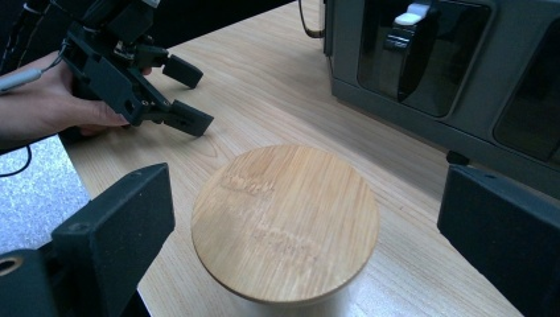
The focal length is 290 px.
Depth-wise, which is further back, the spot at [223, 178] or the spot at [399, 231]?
The spot at [399, 231]
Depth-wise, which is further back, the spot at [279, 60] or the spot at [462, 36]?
The spot at [279, 60]
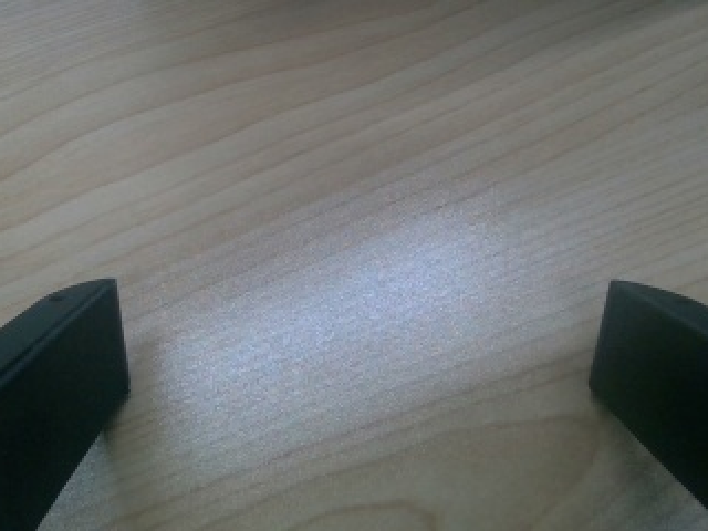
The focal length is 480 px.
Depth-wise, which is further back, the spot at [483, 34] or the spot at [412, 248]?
The spot at [483, 34]
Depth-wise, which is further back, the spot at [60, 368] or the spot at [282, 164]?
The spot at [282, 164]
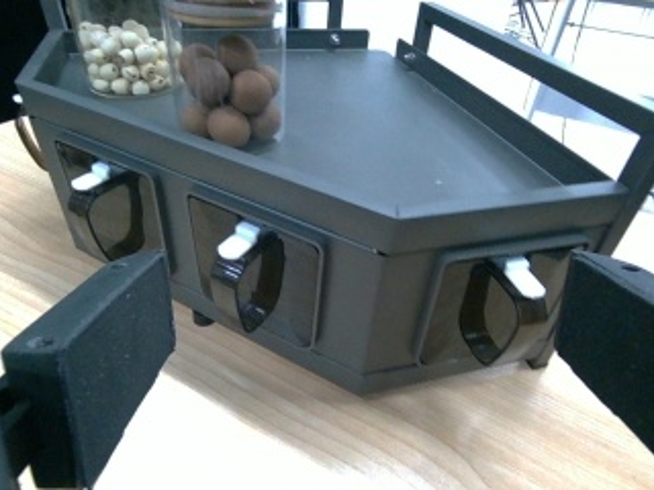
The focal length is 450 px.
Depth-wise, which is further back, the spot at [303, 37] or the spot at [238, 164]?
The spot at [303, 37]
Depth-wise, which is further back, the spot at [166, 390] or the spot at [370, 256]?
The spot at [166, 390]
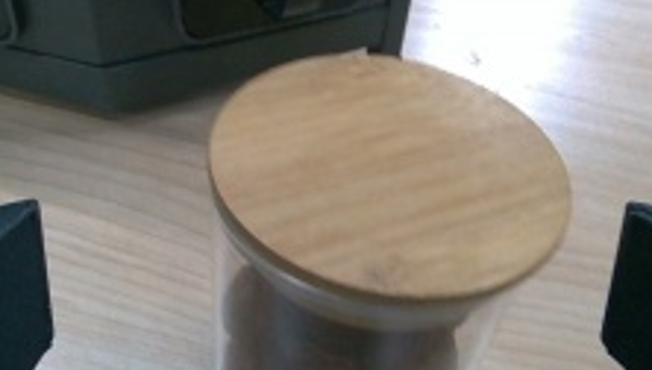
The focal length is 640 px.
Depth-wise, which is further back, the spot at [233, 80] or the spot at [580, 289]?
The spot at [233, 80]
